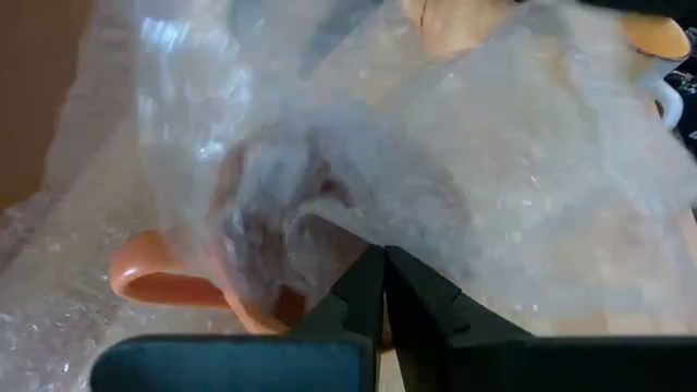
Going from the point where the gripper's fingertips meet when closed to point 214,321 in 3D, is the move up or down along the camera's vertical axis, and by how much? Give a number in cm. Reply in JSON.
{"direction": "down", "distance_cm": 4.2}

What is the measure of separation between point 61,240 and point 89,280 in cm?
2.8

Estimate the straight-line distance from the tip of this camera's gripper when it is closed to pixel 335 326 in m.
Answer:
0.05

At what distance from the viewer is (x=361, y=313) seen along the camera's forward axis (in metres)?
0.06

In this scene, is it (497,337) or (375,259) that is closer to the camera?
(497,337)

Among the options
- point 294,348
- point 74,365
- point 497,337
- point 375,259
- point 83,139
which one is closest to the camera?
point 294,348

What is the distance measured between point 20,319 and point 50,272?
2.3 cm

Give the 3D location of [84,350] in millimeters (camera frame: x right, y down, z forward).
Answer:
(-123, 69, 161)

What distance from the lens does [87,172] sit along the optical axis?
19.9cm

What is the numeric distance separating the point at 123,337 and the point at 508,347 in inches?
7.34

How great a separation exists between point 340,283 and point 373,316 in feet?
0.05

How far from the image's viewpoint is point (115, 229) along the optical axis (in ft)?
0.62

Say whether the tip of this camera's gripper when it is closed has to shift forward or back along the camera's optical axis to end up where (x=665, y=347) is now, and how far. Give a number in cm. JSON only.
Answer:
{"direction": "back", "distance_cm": 7.5}

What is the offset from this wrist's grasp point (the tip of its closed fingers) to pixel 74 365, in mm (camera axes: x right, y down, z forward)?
(-135, 55, 48)

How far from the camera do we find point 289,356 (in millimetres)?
35

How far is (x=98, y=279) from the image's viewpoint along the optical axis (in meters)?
0.18

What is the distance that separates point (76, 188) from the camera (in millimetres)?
194

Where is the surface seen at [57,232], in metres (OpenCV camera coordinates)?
(-0.153, 0.017, 0.182)

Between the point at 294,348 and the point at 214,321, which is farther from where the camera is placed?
the point at 214,321

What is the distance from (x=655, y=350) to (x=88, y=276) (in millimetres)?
217

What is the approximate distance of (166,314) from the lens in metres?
0.17

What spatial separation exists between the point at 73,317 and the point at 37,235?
0.05 m

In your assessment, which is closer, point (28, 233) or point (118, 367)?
point (118, 367)

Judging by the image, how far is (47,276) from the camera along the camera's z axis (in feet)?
0.56

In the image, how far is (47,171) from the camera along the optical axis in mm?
185

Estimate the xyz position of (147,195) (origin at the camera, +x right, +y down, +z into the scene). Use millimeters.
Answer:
(-117, -3, 201)

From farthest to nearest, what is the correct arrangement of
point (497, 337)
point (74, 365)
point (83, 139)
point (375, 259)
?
point (83, 139), point (74, 365), point (375, 259), point (497, 337)
